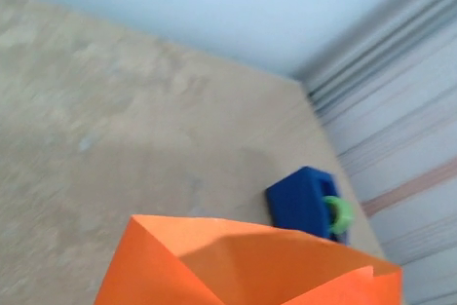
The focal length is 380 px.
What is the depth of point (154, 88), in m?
0.407
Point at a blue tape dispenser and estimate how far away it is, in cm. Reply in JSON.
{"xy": [306, 202], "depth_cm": 41.6}
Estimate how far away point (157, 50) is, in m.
0.444
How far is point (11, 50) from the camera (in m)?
0.303
